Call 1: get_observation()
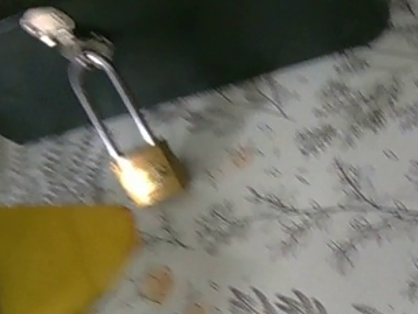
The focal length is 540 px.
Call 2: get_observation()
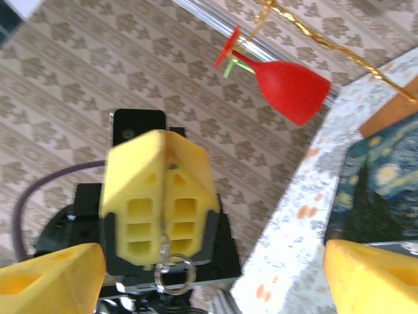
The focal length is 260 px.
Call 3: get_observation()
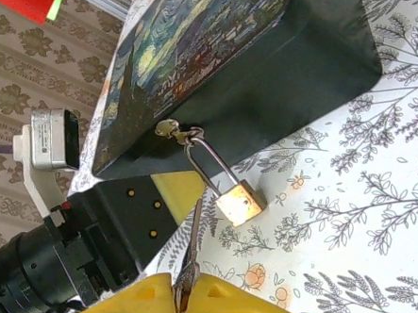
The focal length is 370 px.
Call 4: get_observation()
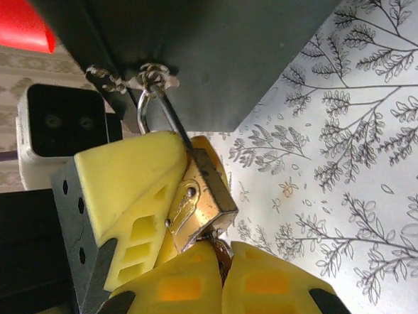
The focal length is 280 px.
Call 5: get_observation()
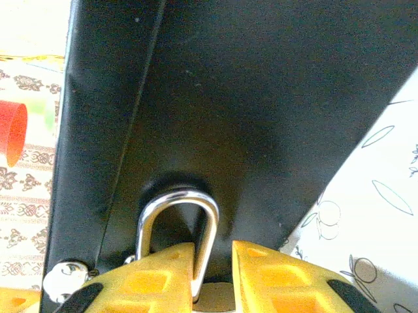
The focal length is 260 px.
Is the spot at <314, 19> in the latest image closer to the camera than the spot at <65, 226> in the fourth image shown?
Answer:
yes
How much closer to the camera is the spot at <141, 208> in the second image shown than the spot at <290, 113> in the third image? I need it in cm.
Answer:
14.7 cm
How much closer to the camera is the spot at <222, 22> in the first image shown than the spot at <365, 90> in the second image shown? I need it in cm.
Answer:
43.9 cm
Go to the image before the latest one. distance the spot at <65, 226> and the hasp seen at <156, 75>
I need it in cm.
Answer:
approx. 6.9 cm
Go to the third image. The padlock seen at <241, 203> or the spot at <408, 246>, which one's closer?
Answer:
the spot at <408, 246>
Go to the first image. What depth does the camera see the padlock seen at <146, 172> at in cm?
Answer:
approx. 24.5 cm
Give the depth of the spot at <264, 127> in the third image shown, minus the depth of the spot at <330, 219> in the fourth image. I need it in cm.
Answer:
12.4 cm
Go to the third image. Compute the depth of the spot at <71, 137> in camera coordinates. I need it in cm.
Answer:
approx. 25.1 cm
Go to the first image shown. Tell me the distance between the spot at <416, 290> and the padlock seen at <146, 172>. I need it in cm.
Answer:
approx. 12.7 cm
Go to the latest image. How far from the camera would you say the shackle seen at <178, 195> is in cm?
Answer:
approx. 7.3 cm
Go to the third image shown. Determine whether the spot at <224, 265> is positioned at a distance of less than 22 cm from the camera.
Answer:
no
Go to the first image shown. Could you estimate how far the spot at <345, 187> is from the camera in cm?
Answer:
approx. 21.0 cm
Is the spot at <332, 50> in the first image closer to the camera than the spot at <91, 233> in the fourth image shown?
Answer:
no
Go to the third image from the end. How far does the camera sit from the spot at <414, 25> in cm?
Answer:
approx. 22.6 cm
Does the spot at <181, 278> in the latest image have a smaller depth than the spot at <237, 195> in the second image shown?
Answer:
yes
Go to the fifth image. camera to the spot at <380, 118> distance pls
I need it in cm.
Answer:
approx. 7.8 cm
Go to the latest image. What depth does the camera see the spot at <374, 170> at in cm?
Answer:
approx. 7.7 cm
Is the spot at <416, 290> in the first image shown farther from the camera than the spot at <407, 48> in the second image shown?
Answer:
no
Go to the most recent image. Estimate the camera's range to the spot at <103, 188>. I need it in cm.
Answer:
approx. 7.0 cm
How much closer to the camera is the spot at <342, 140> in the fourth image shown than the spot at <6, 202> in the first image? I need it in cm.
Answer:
19.6 cm
